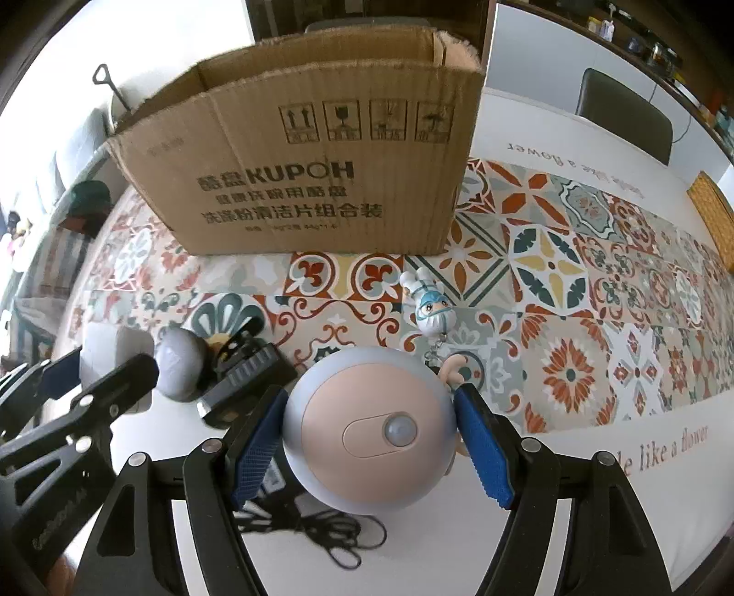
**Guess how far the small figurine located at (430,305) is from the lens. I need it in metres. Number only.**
0.176

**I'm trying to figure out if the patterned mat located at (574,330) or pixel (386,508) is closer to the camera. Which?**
pixel (386,508)

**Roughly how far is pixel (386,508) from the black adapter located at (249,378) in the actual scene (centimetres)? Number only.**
11.0

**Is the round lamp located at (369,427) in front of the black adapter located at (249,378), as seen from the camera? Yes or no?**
Yes.

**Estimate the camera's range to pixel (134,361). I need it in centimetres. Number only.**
9.3

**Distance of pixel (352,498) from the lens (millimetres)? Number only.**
90

